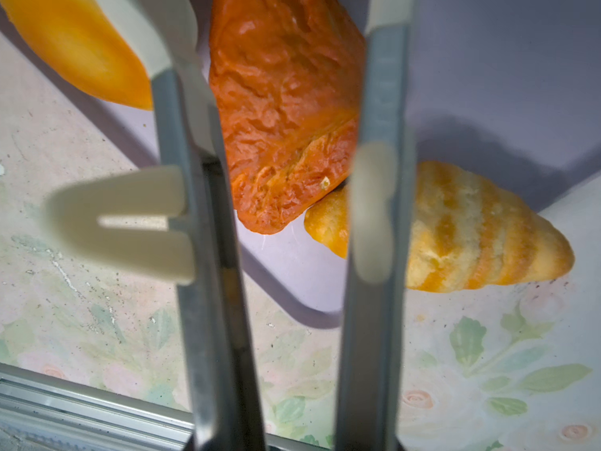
I need to move sideways to line up with the golden croissant, and the move is 96 millimetres right.
To be level with the golden croissant, the gripper must still advance 52 millimetres.
In the camera picture, the vertical way to aim at the golden croissant is up.
